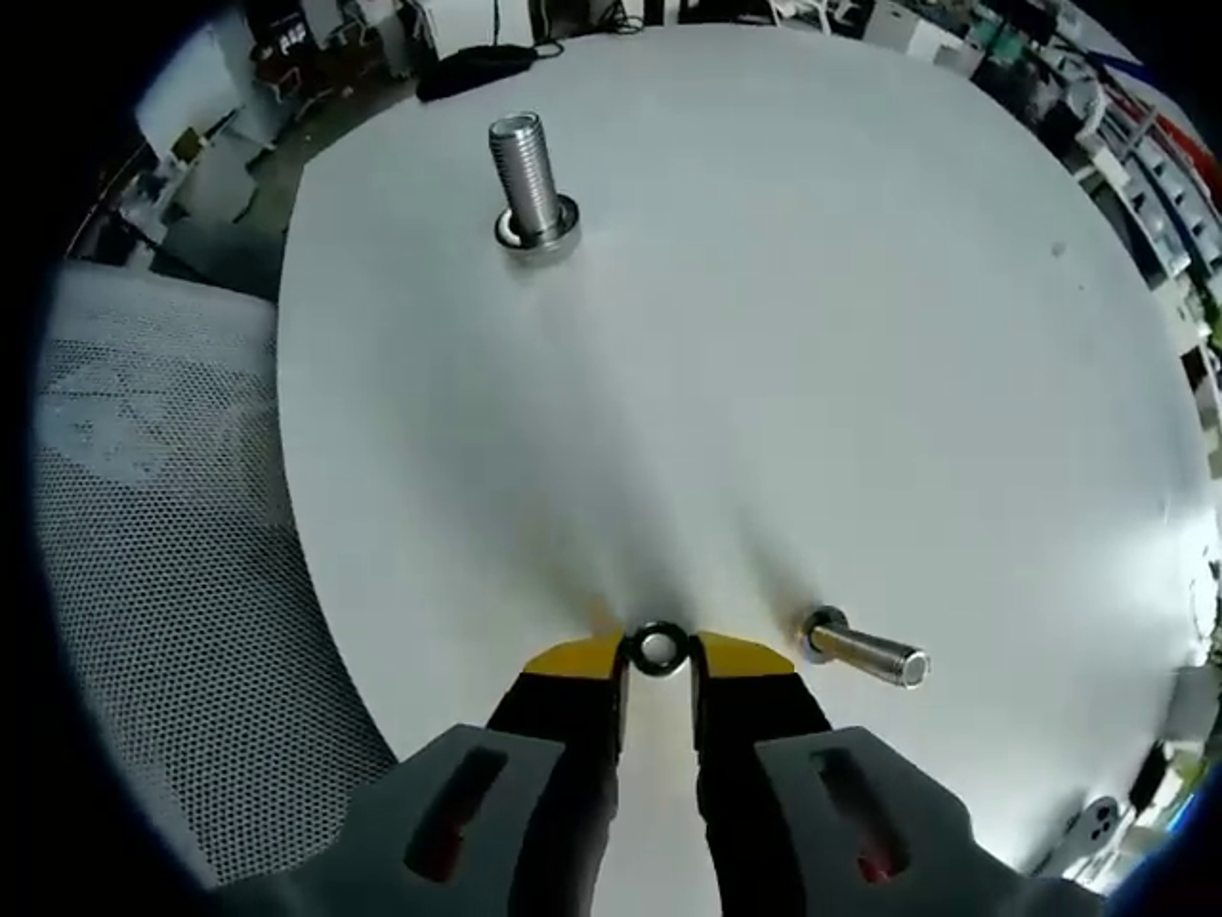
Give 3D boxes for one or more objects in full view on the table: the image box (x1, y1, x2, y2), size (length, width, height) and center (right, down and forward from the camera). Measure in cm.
silver metal bolt: [800, 606, 932, 688], [1.8, 1.3, 6.0], [6.6, 5.3, 8.9] cm

